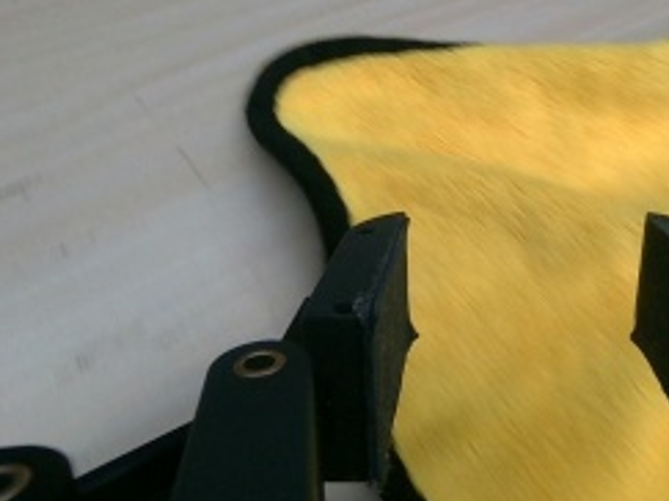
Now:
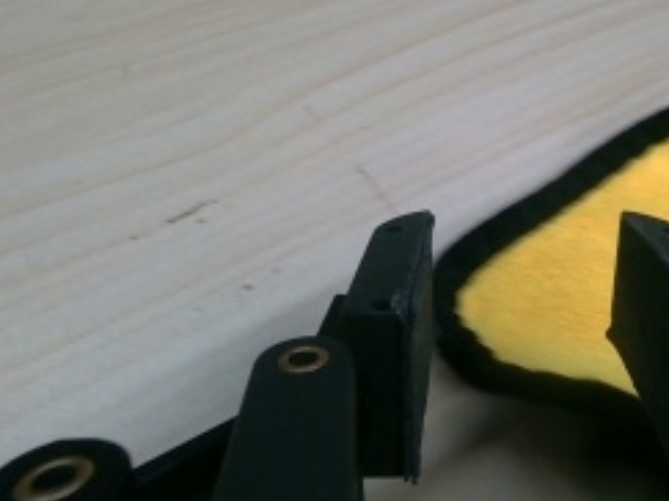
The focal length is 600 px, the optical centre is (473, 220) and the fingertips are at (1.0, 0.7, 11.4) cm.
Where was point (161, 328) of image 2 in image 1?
out of view
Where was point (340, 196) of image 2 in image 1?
[159, 174]
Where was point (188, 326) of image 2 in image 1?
[7, 284]
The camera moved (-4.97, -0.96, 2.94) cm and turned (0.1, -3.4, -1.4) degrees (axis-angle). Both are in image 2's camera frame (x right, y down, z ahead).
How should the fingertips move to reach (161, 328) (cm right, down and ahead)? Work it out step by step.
In image 1: out of view, so can't triangulate
Depth ~ 13.3 cm
Right of the camera = (x - centre x) * depth / focal length = (161 - 473) * 13.3 / 600 = -6.9 cm
Down from the camera = (y - centre y) * depth / focal length = (328 - 220) * 13.3 / 600 = 2.4 cm
Offset = (right, down, depth) - fingertips = (-6.9, 2.4, 13.3) - (1.0, 0.7, 11.4) = (-7.9, 1.7, 1.9) cm
Between the fingers? no
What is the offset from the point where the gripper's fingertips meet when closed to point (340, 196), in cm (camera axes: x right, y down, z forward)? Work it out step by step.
In image 1: (159, 174)
Lens distortion: small
Corrected for the turn = (159, 174) rotated by (-0.1, 3.4, 1.4) degrees = (204, 169)
Shift in x = 204 - 340 = -136 px
Pixels from centre = 204 - 473 = -269 px
Depth = (focal length * move right - pixels from centre * move ahead) / shift = (600 * (-4.97) - (-269) * 2.94) / (-136) = (-2982 - (-790.86)) / (-136) = -2191.14 / (-136) = 16.1 cm
Right of the camera = (x - centre x) * depth / focal length = (340 - 473) * 16.1 / 600 = -3.6 cm
Down from the camera = (y - centre y) * depth / focal length = (196 - 220) * 16.1 / 600 = -0.6 cm
Offset = (right, down, depth) - fingertips = (-3.6, -0.6, 16.1) - (1.0, 0.7, 11.4) = (-4.6, -1.3, 4.7) cm
Between the fingers? no
